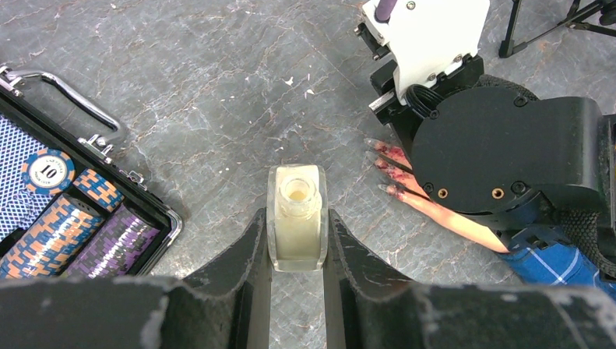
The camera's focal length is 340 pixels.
How far away from the viewer does the point at <132, 111> sit? Use metres.
0.33 m
The point at <72, 161> from the point at <132, 111>, distance? Use metres.
0.07 m
Not the pixel distance, the real one: how far is the point at <3, 216> from the point at <276, 175>? Use metres.
0.28 m
